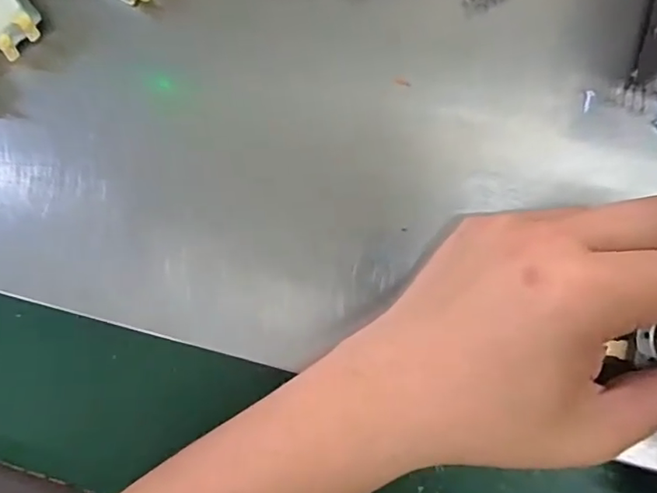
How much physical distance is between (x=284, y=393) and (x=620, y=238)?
0.138m

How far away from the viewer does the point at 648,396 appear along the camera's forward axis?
18.7 centimetres

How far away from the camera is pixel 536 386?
0.557ft

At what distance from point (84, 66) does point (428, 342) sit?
24.3 centimetres

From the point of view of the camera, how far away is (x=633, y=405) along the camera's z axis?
0.187m

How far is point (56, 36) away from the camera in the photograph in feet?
0.926

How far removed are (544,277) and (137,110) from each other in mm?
259

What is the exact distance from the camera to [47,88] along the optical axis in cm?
28.6

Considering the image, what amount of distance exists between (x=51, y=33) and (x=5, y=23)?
26mm

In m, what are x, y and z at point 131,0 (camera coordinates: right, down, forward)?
(-0.098, -0.122, 0.261)

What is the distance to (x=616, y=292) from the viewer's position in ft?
0.531

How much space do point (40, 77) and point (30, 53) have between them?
1.3 cm

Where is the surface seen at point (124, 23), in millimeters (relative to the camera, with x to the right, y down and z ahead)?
(-116, -125, 297)

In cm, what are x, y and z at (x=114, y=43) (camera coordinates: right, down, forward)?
(-12.3, -11.5, 29.9)

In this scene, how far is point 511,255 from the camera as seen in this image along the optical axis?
17.8 cm

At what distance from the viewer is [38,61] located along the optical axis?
0.279m

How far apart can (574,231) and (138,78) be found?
0.255 meters

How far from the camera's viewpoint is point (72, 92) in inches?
11.61
